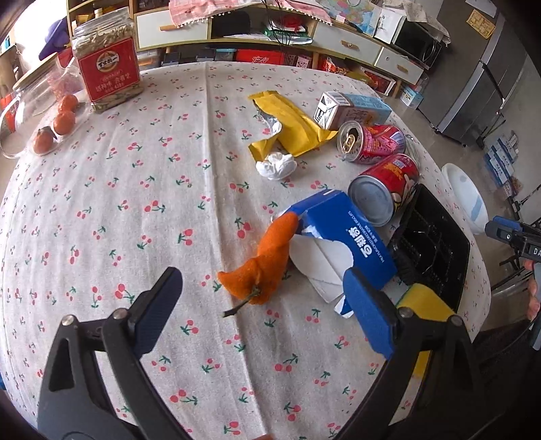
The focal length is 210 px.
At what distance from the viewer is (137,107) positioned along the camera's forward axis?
0.723 ft

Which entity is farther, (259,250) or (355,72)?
(355,72)

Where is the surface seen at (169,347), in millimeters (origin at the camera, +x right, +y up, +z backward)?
(-62, -90, -109)

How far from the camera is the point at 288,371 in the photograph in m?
0.114

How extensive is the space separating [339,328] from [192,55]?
3.998 ft

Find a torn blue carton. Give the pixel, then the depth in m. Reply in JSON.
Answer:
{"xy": [351, 233], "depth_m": 0.157}

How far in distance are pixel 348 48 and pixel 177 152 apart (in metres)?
1.270

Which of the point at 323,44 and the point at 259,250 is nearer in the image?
the point at 259,250

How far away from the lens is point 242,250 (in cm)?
15.5

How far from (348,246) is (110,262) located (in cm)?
18.8

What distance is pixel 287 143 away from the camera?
217mm

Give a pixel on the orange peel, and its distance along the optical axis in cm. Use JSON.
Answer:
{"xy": [266, 264], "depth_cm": 13.0}

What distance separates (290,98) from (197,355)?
32.6 centimetres

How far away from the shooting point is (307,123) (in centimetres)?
23.2

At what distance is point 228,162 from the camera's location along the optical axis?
19.4cm

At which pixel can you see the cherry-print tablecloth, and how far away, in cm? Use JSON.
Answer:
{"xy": [101, 202], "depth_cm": 15.0}

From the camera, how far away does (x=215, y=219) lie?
161 millimetres

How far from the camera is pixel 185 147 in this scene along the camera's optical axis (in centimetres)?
19.4

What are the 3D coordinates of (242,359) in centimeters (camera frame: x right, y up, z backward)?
(-1.3, -9.8, -11.3)

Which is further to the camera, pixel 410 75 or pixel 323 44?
pixel 410 75
